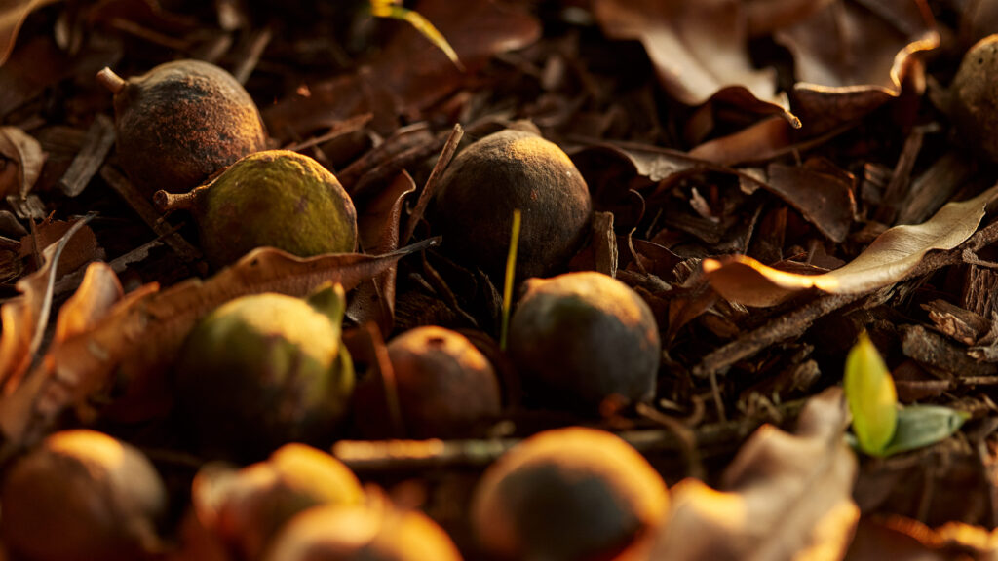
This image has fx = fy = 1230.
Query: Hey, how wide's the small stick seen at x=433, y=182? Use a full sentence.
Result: The small stick seen at x=433, y=182 measures 0.2 centimeters across.
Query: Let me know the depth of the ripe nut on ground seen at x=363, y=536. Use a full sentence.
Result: The ripe nut on ground seen at x=363, y=536 lies at roughly 15.1 centimeters from the camera.
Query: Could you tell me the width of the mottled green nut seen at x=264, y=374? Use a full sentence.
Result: The estimated width of the mottled green nut seen at x=264, y=374 is 2.6 centimeters.
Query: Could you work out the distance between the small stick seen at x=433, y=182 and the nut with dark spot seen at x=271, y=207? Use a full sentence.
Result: The Euclidean distance from the small stick seen at x=433, y=182 to the nut with dark spot seen at x=271, y=207 measures 3.6 centimeters.
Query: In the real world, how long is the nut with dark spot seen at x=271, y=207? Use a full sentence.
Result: Taking its longest dimension, the nut with dark spot seen at x=271, y=207 measures about 3.3 centimeters.
